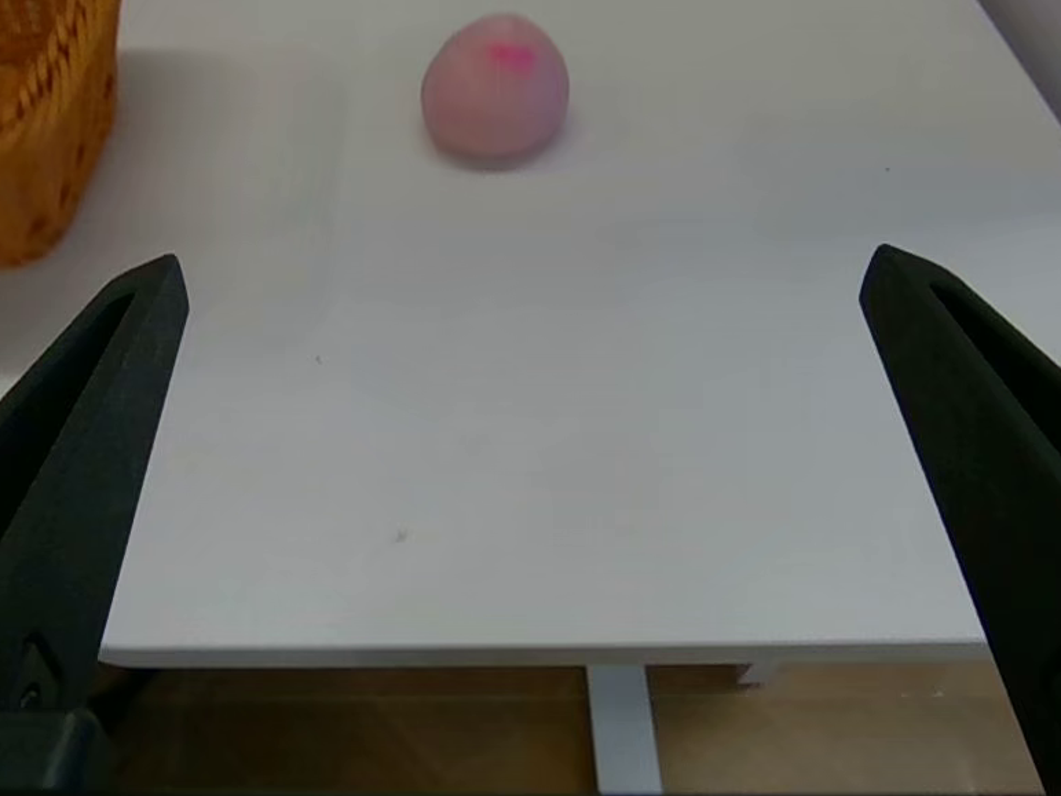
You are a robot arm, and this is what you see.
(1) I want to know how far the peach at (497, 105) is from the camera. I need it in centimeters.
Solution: 35.7 cm.
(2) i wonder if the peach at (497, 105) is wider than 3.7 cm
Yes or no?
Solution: Yes.
